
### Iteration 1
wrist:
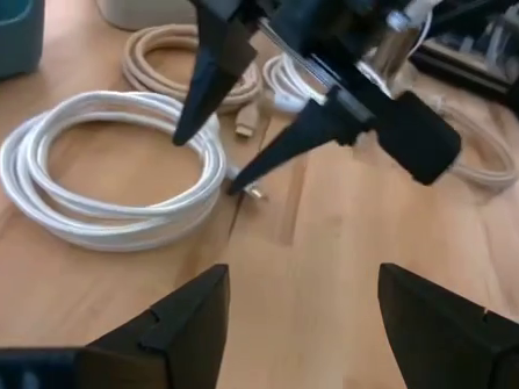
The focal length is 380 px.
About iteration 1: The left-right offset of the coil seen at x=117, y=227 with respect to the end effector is 102 mm to the left.

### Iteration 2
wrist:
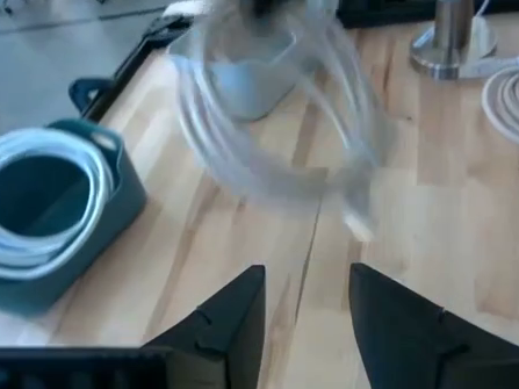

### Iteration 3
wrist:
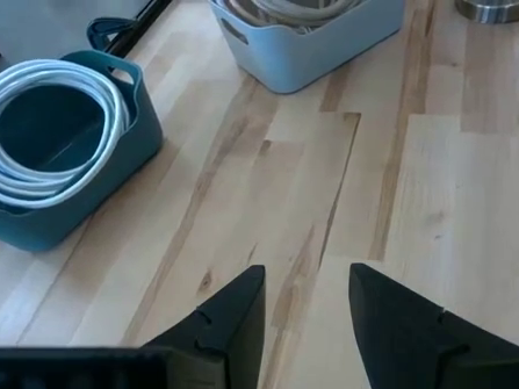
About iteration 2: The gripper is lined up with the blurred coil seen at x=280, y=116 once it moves 0 mm to the left and 8 mm up.
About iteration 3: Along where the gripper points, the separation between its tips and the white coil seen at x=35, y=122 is 322 mm.
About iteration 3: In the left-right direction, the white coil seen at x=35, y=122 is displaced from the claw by 271 mm to the left.
